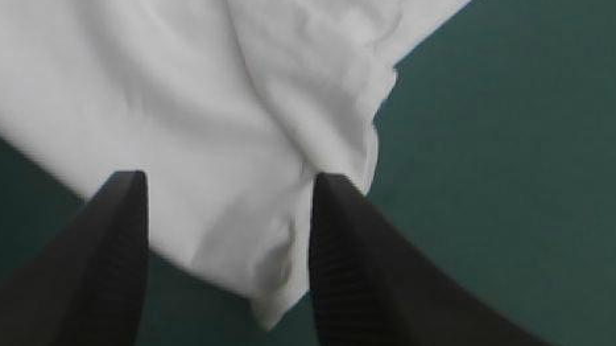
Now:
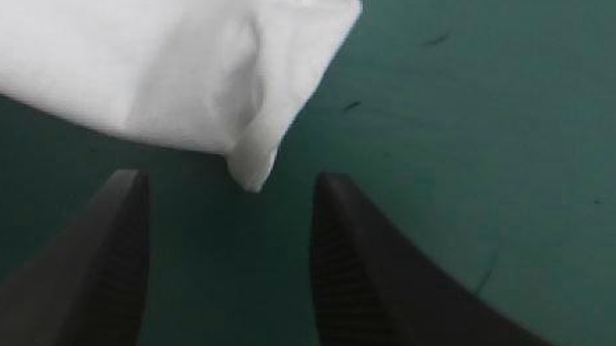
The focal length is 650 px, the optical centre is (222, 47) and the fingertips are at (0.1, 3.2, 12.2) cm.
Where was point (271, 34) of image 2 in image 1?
[302, 235]
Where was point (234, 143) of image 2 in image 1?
[259, 295]
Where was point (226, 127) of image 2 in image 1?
[257, 284]
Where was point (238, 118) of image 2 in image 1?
[266, 281]
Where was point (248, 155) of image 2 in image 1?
[269, 308]
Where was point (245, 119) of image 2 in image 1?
[273, 286]
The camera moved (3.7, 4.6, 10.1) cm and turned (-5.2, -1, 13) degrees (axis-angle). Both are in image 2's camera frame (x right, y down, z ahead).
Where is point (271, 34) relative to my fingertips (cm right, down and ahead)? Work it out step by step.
Match in image 1: (302, 235)
Lens distortion: small
With the camera's turn undone = (302, 235) rotated by (5.2, 1, -13) degrees = (345, 150)
Shift in y = 150 - 34 = 116 px
Pixels from centre = 150 - 47 = 103 px
Depth = (focal length * move down - pixels from centre * move ahead) / shift = (650 * 4.6 - 103 * 10.1) / 116 = (2990 - 1040.3) / 116 = 1949.7 / 116 = 16.8 cm
Right of the camera = (x - centre x) * depth / focal length = (271 - 222) * 16.8 / 650 = 1.3 cm
Down from the camera = (y - centre y) * depth / focal length = (34 - 47) * 16.8 / 650 = -0.3 cm
Offset = (right, down, depth) - fingertips = (1.3, -0.3, 16.8) - (0.1, 3.2, 12.2) = (1.2, -3.5, 4.6) cm
Between the fingers? no
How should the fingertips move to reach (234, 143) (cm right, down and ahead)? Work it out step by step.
Match in image 1: (259, 295)
Lens distortion: small
With the camera's turn undone = (259, 295) rotated by (5.2, 1, -13) degrees = (316, 215)
Shift in x = 316 - 234 = 82 px
Pixels from centre = 316 - 222 = 94 px
Depth = (focal length * move right - pixels from centre * move ahead) / shift = (650 * 3.7 - 94 * 10.1) / 82 = (2405 - 949.4) / 82 = 1455.6 / 82 = 17.8 cm
Right of the camera = (x - centre x) * depth / focal length = (234 - 222) * 17.8 / 650 = 0.3 cm
Down from the camera = (y - centre y) * depth / focal length = (143 - 47) * 17.8 / 650 = 2.6 cm
Offset = (right, down, depth) - fingertips = (0.3, 2.6, 17.8) - (0.1, 3.2, 12.2) = (0.2, -0.6, 5.6) cm
Between the fingers? no
